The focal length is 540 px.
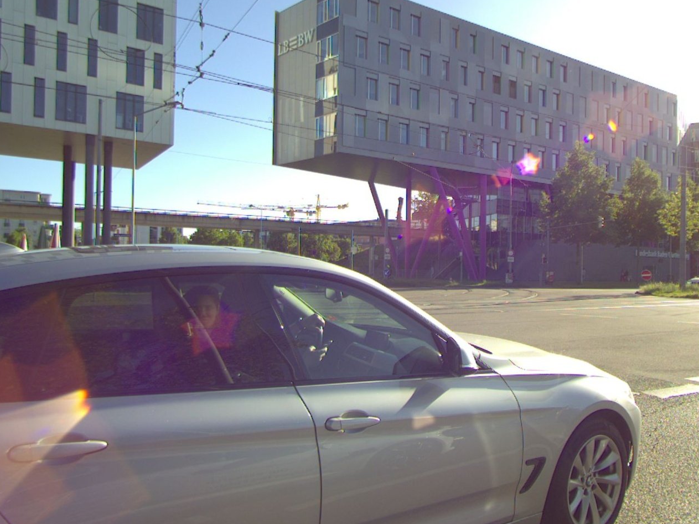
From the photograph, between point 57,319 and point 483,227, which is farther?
point 483,227

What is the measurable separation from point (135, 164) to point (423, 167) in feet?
101

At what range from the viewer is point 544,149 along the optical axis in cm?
6840

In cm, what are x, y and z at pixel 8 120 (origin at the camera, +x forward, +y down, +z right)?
(3746, -941, -2362)

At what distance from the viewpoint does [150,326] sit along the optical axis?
274 cm

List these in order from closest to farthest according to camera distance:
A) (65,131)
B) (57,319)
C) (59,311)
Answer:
1. (59,311)
2. (57,319)
3. (65,131)

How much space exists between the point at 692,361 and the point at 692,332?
3.84 metres

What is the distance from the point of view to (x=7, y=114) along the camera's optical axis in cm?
3745

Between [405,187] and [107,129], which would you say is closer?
[107,129]

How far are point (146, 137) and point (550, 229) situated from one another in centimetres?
3843

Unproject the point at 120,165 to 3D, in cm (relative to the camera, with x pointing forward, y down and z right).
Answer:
(5428, -929, -2293)

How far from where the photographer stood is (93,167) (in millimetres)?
35300

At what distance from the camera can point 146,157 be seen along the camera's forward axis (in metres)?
50.0

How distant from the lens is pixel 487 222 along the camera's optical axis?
6871 centimetres

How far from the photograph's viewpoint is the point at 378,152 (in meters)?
54.6

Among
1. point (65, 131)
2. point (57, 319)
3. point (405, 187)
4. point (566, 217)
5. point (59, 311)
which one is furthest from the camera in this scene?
point (405, 187)

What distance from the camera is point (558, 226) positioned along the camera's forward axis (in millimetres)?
54365

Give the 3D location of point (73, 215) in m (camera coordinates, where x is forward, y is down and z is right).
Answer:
(59.05, -4.85, -29.95)

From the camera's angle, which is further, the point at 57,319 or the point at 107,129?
the point at 107,129

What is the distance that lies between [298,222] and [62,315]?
236ft

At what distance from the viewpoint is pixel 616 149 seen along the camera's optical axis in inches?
3040

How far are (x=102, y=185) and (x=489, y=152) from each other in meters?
41.9

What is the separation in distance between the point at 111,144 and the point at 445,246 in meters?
48.8
